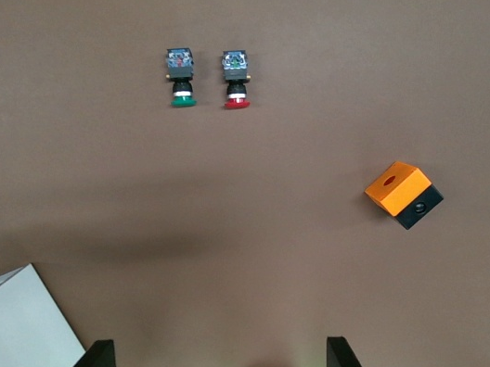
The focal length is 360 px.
gripper-frame vertical shift to the orange box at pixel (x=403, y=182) - 64mm up.
the orange box L/R of the fingertips - Right.
gripper advance needed to reach the orange box - 363mm.
